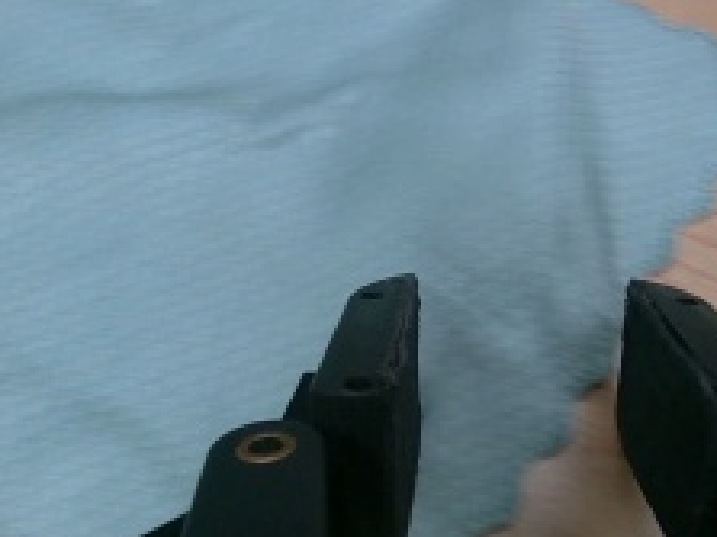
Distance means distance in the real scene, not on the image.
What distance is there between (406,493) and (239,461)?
0.024 meters

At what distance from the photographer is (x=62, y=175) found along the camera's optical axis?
0.139 metres

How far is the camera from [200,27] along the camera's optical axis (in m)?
0.154

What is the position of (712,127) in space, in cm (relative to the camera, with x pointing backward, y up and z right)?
(-12.9, 2.8, 6.8)

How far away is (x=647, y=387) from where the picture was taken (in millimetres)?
83

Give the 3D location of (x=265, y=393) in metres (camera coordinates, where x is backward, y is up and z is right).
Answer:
(-0.115, -0.020, -0.015)

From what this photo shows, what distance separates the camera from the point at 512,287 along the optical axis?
4.65 inches

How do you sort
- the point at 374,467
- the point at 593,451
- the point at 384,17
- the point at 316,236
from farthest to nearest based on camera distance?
1. the point at 384,17
2. the point at 316,236
3. the point at 593,451
4. the point at 374,467

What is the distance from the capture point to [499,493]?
103 mm

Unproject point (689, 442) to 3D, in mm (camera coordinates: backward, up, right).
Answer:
(-70, -19, 36)

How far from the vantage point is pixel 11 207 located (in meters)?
0.137

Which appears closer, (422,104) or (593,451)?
(593,451)

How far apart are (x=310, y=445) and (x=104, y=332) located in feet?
0.217

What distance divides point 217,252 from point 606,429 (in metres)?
0.073

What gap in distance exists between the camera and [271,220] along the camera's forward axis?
130mm

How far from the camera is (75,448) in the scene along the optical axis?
115 mm

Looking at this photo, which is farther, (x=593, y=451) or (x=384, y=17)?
(x=384, y=17)

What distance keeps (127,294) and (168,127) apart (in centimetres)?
3.5

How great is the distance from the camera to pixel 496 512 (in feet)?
0.333

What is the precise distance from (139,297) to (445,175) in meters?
0.058

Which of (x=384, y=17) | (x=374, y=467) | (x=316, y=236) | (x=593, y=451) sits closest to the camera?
(x=374, y=467)

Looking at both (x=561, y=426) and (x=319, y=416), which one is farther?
(x=561, y=426)
